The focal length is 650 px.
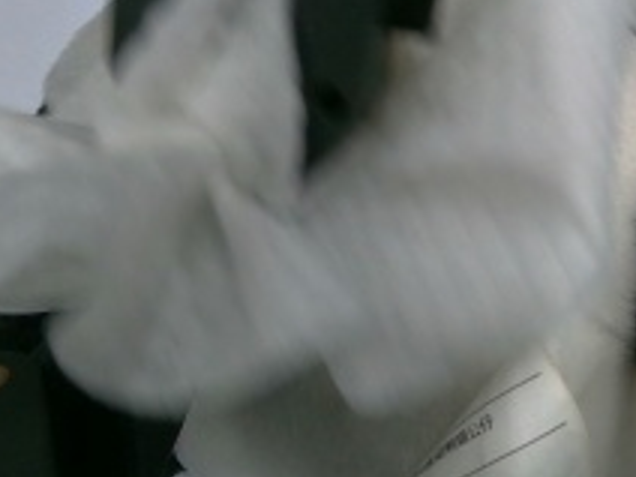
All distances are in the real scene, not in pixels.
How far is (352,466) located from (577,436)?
33 millimetres

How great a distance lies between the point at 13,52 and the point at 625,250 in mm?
256

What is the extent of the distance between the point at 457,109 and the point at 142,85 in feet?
0.106

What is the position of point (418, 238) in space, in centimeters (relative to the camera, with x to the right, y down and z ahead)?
(1.1, 0.0, 7.1)

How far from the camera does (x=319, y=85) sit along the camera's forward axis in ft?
0.214

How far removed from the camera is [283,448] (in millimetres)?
95

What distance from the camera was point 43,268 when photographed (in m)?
0.073

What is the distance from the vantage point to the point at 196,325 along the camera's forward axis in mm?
76

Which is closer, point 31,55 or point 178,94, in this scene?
point 178,94

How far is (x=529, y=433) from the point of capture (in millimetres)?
68

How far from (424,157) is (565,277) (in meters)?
0.020

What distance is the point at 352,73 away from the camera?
66 millimetres

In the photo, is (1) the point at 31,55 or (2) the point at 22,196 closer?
(2) the point at 22,196

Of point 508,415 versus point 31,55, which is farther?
point 31,55

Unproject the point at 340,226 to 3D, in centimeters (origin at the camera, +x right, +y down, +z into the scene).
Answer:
(0.3, -0.1, 7.2)

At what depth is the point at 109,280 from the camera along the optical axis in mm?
75

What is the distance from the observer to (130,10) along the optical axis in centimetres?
6.4

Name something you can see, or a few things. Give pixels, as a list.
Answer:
- wet wipe (223, 211)
